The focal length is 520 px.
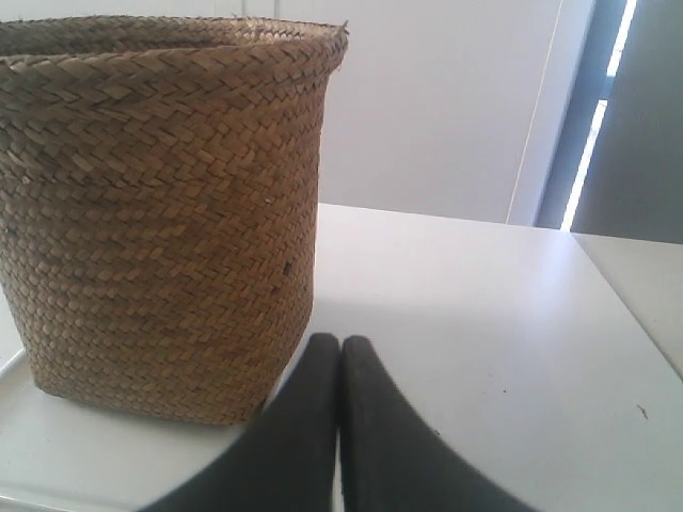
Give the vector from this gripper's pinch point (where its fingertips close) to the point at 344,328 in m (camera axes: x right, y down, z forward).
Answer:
(0.004, 0.054, 0.362)

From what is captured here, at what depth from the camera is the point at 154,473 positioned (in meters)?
0.324

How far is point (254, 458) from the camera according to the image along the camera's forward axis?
6.9 cm

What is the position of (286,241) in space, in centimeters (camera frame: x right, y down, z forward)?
(-3.3, 0.4, 32.6)

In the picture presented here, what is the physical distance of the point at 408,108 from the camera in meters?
1.070

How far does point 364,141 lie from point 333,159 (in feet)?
0.251

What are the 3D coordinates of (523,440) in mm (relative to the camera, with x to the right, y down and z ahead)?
(129, 145, 374)

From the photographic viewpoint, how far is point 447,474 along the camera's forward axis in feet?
0.221

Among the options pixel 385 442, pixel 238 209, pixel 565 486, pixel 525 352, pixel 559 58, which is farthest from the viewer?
pixel 559 58

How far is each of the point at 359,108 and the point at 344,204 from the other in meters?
0.212

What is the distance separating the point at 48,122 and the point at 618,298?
0.563 metres

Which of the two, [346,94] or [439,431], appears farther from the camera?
[346,94]

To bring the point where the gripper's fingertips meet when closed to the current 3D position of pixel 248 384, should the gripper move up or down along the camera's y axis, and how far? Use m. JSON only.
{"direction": "down", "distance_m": 0.065}

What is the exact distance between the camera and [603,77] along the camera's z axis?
1.040 metres

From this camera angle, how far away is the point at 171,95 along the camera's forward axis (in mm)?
229

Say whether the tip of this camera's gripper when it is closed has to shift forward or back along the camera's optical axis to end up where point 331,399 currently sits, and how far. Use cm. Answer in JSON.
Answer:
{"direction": "back", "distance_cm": 3.2}

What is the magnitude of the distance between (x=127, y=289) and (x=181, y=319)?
1.33 inches

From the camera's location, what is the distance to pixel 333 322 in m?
0.489

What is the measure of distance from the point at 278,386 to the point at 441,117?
0.807m

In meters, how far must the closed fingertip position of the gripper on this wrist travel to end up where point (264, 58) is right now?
0.169

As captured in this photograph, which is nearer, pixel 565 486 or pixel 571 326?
pixel 565 486

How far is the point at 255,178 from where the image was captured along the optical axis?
0.281m

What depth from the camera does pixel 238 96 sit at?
0.248 metres

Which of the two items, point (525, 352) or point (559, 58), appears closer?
point (525, 352)

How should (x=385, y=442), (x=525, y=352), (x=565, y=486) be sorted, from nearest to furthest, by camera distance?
(x=385, y=442), (x=565, y=486), (x=525, y=352)

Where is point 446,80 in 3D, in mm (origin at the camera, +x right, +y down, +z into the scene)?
(211, -305, 1045)

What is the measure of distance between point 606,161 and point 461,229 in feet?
1.551
